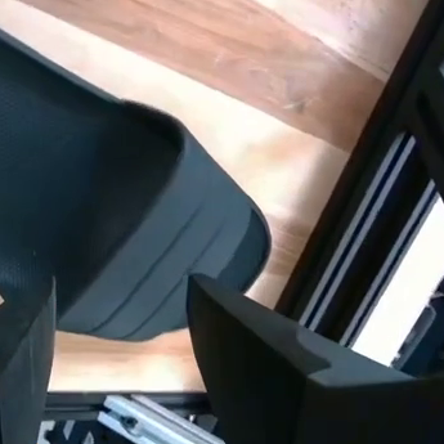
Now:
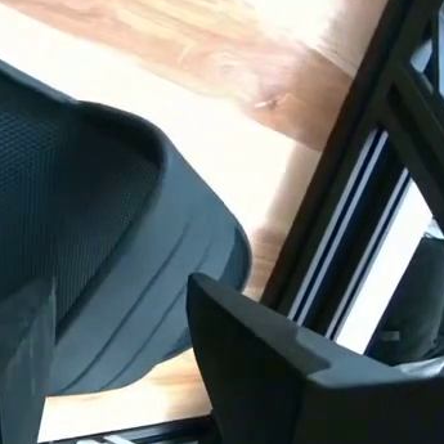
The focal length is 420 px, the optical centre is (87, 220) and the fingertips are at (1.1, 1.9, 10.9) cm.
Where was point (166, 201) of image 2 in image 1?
[180, 184]
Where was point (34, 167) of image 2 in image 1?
[79, 150]
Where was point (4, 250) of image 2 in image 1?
[53, 215]
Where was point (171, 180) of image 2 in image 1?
[186, 168]
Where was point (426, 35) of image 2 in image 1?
out of view
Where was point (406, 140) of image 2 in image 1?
[429, 144]
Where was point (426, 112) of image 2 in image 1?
out of view
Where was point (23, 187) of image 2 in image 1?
[72, 166]
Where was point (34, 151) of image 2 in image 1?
[81, 137]
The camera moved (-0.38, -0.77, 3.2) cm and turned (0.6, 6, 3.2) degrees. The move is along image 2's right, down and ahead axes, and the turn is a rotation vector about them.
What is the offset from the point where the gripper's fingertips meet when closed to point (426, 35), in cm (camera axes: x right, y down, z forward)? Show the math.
Same point in image 1: out of view, so can't triangulate
Depth ~ 21.0 cm
Right of the camera ~ 17.1 cm
Down from the camera ~ -9.4 cm
From the fingertips = (right, down, depth) - fingertips = (17.1, -9.4, 21.0) - (1.1, 1.9, 10.9) = (16.0, -11.3, 10.1) cm
Between the fingers? no
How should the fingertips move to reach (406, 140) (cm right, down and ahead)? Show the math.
Same point in image 1: (429, 144)
Lens distortion: small
Corrected for the turn = (429, 144) rotated by (-0.6, -6, -3.2) degrees = (357, 138)
Disparity in x = 357 - 406 = -49 px
Pixels from centre = 357 - 87 = 270 px
Depth = (focal length * move right - pixels from centre * move ahead) / disparity = (420 * (-0.38) - 270 * 3.2) / (-49) = (-159.6 - 864) / (-49) = -1023.6 / (-49) = 20.9 cm
Right of the camera = (x - centre x) * depth / focal length = (406 - 87) * 20.9 / 420 = 15.9 cm
Down from the camera = (y - centre y) * depth / focal length = (140 - 220) * 20.9 / 420 = -4.0 cm
From the fingertips = (right, down, depth) - fingertips = (15.9, -4.0, 20.9) - (1.1, 1.9, 10.9) = (14.8, -5.9, 10.0) cm
Between the fingers? no
